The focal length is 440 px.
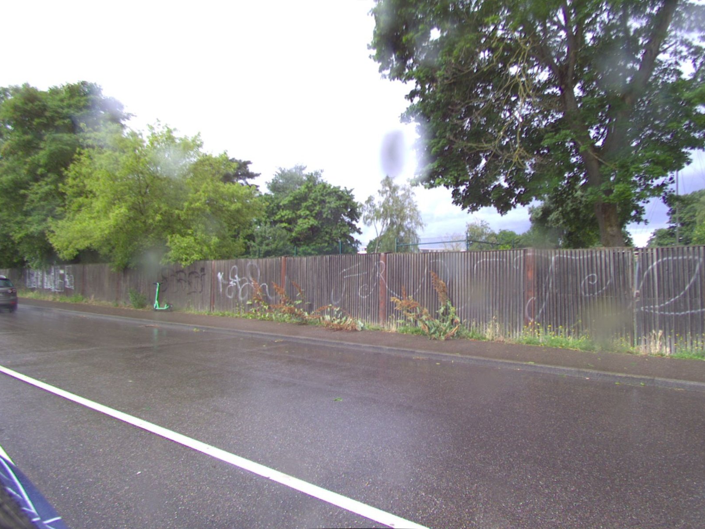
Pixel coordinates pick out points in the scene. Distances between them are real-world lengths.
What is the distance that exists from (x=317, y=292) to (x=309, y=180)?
6019 centimetres

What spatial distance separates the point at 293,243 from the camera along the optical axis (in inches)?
2909

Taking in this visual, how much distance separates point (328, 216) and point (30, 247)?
4520 cm

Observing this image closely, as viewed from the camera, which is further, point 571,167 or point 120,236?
point 120,236

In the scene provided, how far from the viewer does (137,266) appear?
812 inches

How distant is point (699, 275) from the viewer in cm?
784

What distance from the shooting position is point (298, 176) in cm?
7377

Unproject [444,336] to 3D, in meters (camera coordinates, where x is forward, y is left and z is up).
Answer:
(10.23, -2.16, -1.63)

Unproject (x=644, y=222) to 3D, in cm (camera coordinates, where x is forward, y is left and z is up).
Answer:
(1917, -1297, 183)

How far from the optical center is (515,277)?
9.85 m

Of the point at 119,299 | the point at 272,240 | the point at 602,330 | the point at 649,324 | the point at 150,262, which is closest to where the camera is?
the point at 649,324

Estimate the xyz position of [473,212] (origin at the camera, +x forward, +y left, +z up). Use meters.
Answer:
(19.99, -5.57, 2.33)

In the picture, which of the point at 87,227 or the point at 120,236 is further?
the point at 120,236

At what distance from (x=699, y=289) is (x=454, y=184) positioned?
429 inches

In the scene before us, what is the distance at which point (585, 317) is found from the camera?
9.00m

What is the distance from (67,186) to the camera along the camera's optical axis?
23.1 m

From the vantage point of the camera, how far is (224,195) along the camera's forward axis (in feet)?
69.5

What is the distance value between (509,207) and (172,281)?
14.5m

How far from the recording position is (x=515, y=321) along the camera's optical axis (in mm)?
9843

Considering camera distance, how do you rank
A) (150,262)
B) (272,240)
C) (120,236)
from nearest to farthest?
(120,236), (150,262), (272,240)

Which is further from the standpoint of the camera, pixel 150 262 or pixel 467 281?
pixel 150 262

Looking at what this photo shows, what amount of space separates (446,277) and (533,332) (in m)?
2.45

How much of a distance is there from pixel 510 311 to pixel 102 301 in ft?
69.2
